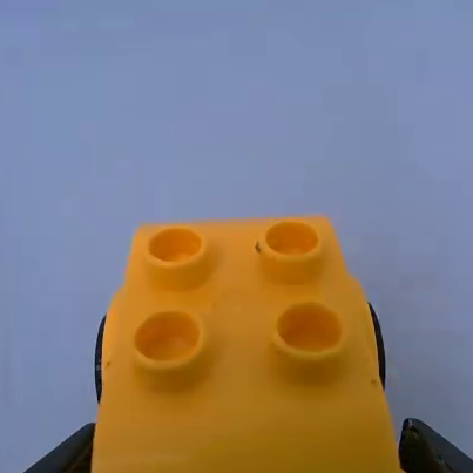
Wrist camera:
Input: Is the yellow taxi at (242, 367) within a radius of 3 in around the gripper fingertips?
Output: yes
